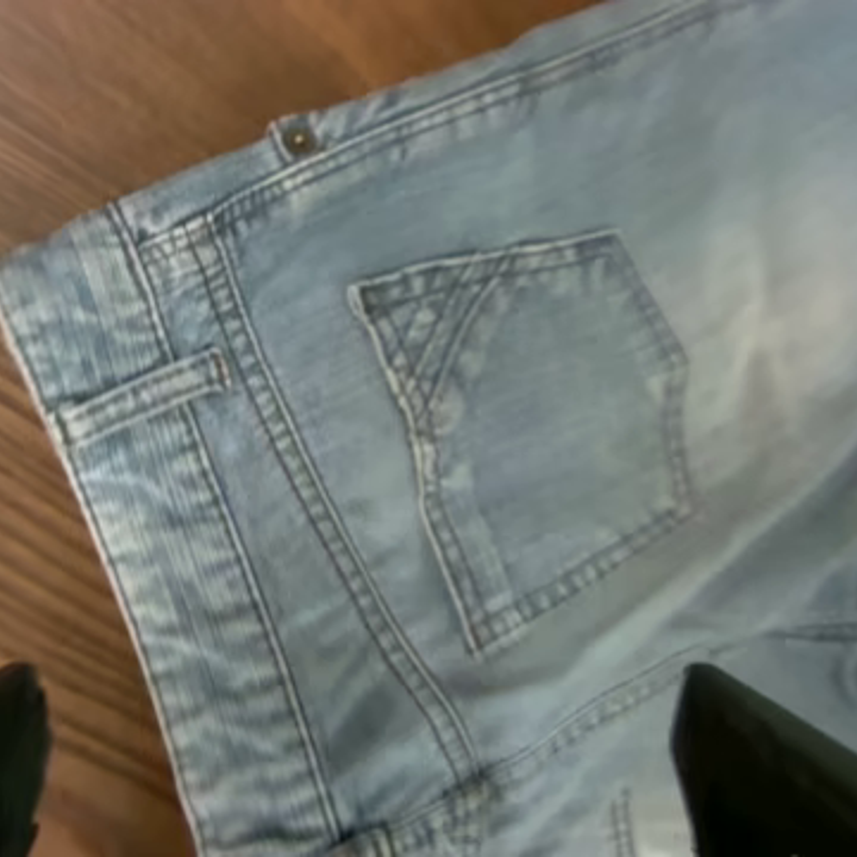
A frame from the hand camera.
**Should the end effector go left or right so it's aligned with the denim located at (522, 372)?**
right

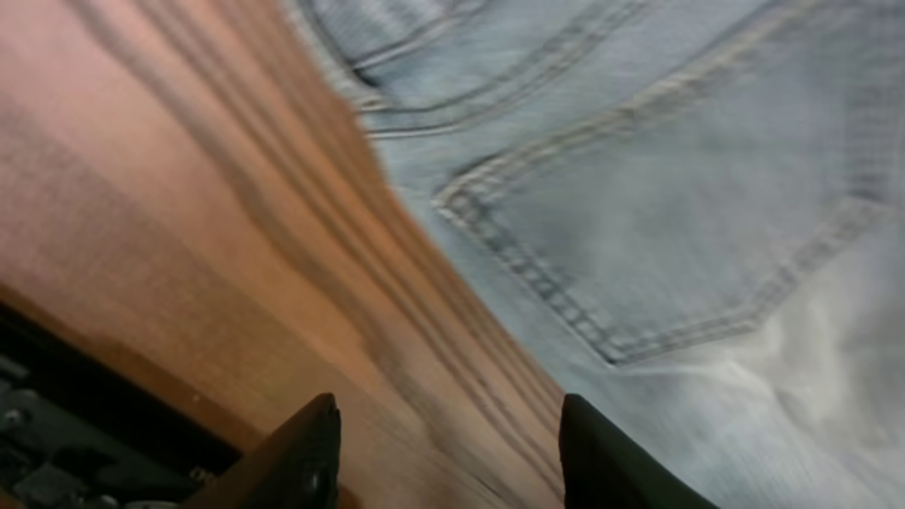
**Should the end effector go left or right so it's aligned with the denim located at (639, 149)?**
right

